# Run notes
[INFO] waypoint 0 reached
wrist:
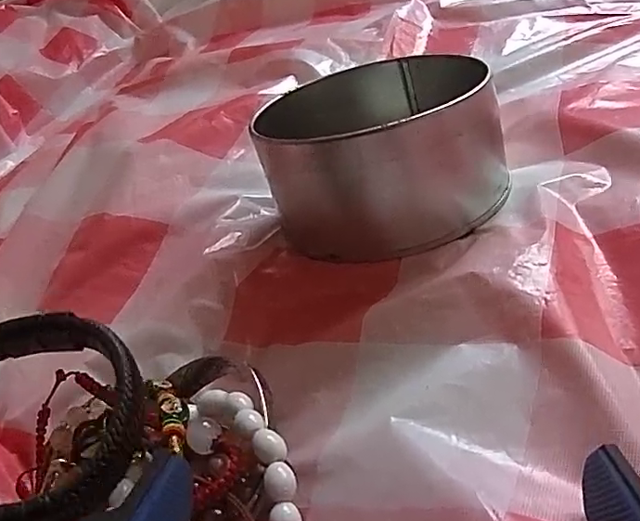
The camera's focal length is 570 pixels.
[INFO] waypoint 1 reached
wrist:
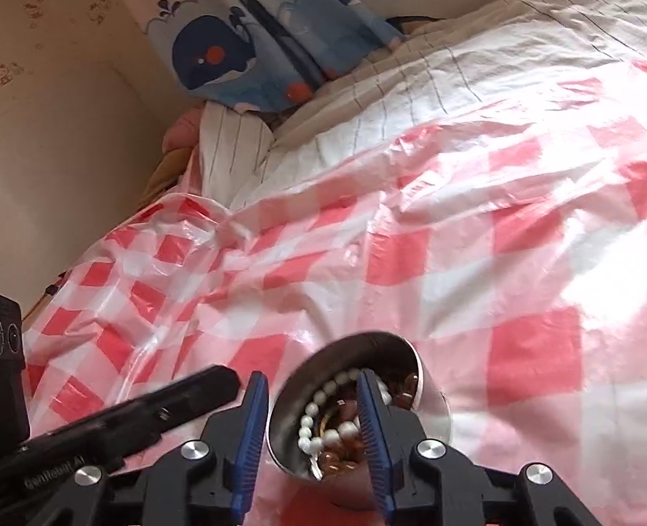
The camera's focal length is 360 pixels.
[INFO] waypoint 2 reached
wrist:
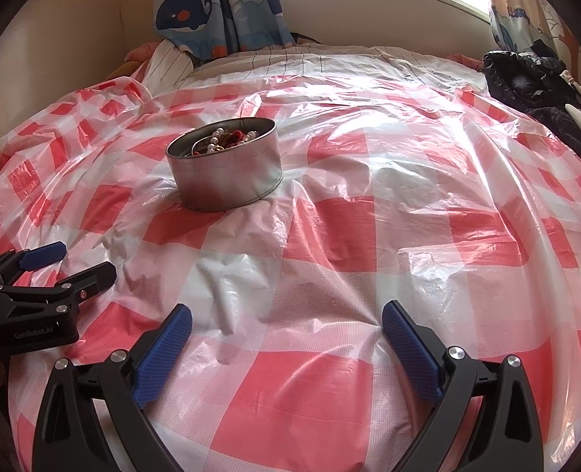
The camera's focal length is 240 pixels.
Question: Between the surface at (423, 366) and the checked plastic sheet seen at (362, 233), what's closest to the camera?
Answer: It looks like the surface at (423, 366) is nearer.

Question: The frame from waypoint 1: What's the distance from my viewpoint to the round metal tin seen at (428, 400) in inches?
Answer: 6.4 inches.

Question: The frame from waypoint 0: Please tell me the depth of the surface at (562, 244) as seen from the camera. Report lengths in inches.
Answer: 6.9 inches.

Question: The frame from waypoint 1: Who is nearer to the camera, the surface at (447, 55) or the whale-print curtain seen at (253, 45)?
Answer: Should be the surface at (447, 55).

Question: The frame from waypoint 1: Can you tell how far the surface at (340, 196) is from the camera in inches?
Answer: Close to 17.5 inches.

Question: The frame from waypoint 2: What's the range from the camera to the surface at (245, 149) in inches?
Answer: It's 6.1 inches away.

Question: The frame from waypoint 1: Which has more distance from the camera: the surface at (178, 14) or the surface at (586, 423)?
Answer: Probably the surface at (178, 14).

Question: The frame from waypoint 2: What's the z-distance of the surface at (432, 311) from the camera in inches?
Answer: Depth: 3.9 inches.

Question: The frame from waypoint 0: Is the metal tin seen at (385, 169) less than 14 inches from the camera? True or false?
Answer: true

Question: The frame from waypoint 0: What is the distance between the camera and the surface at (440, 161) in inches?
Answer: I'd estimate 7.4 inches.

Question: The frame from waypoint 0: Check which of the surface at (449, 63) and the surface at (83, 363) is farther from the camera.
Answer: Farther: the surface at (449, 63)

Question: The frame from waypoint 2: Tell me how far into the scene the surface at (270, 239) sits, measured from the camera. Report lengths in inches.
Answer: Roughly 5.8 inches from the viewpoint.

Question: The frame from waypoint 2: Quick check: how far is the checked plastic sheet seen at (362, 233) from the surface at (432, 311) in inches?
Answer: It's about 2.5 inches.

